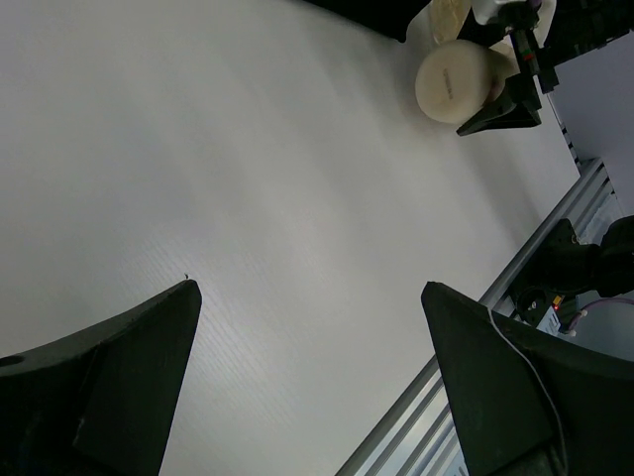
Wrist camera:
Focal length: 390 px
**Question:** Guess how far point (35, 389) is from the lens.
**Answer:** Around 6 cm.

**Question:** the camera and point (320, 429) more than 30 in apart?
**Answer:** nope

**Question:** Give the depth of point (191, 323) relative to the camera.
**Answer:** Point (191, 323) sits about 14 cm away.

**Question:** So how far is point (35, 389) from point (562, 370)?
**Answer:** Around 9 cm, point to point.

